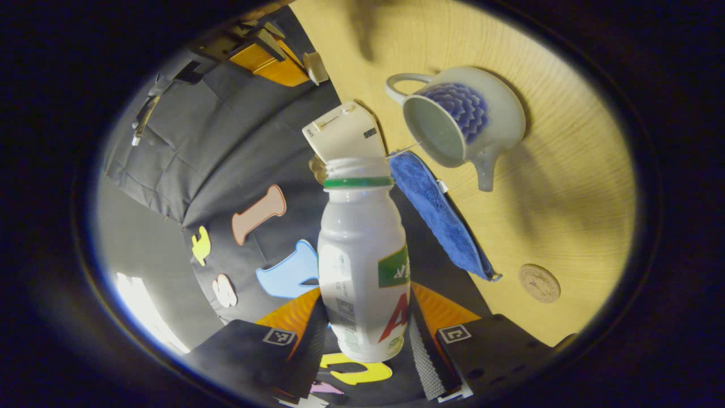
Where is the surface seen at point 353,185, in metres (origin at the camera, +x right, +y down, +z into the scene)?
(-0.005, -0.012, 0.085)

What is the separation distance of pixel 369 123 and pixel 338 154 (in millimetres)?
113

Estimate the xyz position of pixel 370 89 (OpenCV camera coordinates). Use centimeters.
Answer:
(1.5, -27.7, 29.9)

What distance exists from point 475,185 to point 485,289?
0.413 metres

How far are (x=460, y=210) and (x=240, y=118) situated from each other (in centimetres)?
106.7

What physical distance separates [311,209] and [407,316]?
1.852ft

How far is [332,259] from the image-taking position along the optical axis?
0.287ft

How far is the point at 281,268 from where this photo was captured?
570 mm

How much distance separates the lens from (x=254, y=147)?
2.402 feet

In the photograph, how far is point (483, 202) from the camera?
0.237m

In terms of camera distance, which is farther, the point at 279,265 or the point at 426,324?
the point at 279,265

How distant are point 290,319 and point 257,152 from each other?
88.6 cm

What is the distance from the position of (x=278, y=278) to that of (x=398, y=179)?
1.839 feet

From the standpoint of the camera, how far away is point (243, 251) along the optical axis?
64.5cm

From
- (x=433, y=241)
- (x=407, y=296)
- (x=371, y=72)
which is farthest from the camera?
(x=433, y=241)

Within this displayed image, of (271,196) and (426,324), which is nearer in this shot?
(426,324)

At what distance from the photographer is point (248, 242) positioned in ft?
2.124

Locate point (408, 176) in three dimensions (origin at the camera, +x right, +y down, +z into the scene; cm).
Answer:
(9.9, -7.9, 38.9)

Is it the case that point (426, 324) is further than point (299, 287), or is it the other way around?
point (299, 287)

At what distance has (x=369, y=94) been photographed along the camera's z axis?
1.060 feet

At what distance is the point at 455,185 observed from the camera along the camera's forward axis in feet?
0.950

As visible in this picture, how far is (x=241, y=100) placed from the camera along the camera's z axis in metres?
0.629

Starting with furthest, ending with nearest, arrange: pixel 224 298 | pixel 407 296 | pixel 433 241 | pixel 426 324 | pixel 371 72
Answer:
1. pixel 224 298
2. pixel 433 241
3. pixel 371 72
4. pixel 407 296
5. pixel 426 324
